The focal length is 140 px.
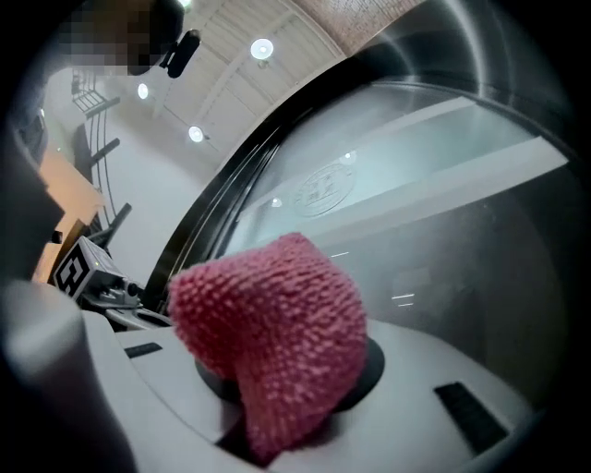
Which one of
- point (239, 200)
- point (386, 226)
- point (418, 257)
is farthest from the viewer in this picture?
point (239, 200)

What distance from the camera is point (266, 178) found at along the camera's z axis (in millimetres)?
536

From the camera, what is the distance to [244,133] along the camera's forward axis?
3880 mm

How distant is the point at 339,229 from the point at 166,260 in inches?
55.10

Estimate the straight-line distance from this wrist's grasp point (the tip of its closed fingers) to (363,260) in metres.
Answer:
0.078

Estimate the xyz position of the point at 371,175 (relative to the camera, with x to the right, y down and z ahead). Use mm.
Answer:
(101, -77, 162)

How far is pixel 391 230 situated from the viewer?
11.5cm

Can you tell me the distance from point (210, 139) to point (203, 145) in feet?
1.394

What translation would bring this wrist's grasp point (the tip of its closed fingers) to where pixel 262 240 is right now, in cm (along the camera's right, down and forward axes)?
(-5.7, -4.1, 16.5)

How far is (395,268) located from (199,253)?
1.331ft

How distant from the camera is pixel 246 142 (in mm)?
1251

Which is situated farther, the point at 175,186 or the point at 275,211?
the point at 175,186

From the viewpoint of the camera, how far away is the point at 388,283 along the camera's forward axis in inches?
3.79

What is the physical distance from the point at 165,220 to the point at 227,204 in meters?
4.370

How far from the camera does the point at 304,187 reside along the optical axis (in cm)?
27.3

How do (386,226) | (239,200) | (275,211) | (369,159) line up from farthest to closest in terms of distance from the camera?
(239,200), (275,211), (369,159), (386,226)

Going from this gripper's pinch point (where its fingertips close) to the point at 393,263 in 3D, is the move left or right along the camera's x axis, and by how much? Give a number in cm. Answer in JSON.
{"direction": "right", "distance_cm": 8.9}

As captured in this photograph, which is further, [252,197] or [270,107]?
[270,107]

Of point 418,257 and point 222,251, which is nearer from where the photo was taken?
point 418,257

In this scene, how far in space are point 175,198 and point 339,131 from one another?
5053mm

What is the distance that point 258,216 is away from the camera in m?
0.362

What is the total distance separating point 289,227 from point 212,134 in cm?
580.1

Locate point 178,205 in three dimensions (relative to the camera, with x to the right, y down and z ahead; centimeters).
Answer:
(-357.3, -89.5, 352.4)

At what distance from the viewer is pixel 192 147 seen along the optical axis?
13.717 feet

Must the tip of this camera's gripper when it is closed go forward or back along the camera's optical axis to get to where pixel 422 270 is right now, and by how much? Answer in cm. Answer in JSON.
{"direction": "back", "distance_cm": 2.5}

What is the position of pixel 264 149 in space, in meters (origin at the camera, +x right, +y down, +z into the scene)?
(-0.166, -0.469, 0.687)

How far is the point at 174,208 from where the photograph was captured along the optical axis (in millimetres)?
3415
